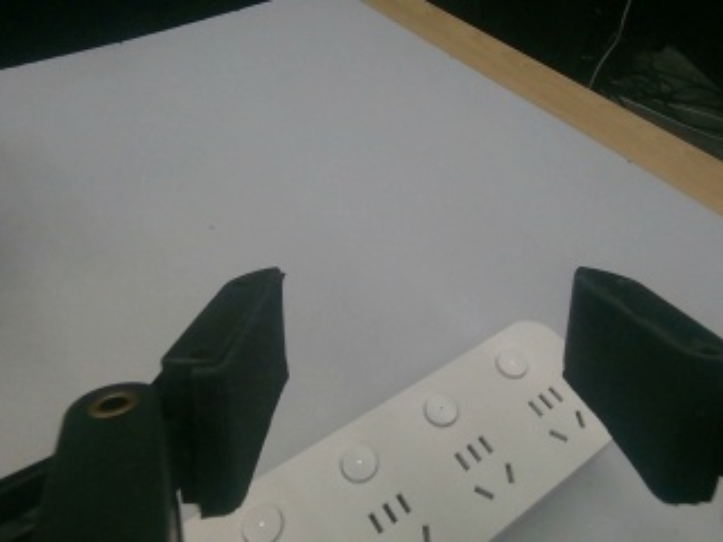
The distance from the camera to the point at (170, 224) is 32.1 cm.
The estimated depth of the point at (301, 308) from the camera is 28.4 cm.
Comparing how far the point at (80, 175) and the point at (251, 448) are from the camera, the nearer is the point at (251, 448).
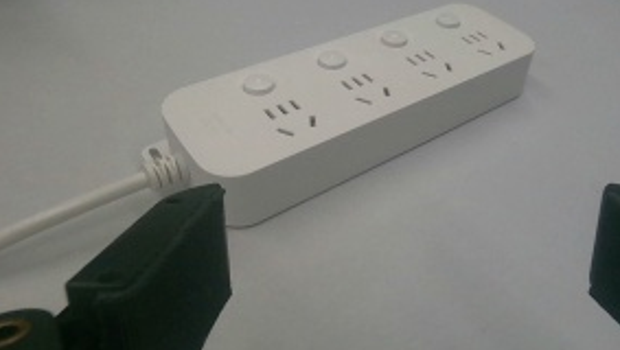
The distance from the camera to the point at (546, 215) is 21.3 cm.
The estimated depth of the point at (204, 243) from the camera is 8.5 cm.
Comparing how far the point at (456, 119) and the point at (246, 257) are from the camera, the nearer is the point at (246, 257).
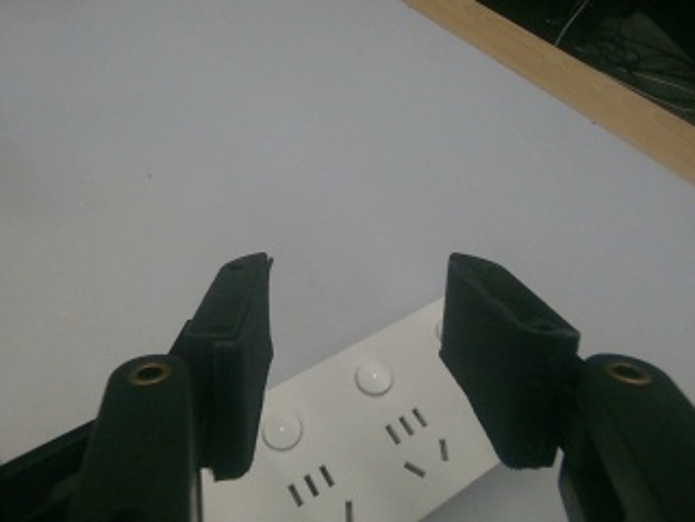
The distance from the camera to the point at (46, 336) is 21.8 cm.
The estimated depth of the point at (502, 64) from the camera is 41.6 cm.
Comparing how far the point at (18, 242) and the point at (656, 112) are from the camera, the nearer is the point at (18, 242).
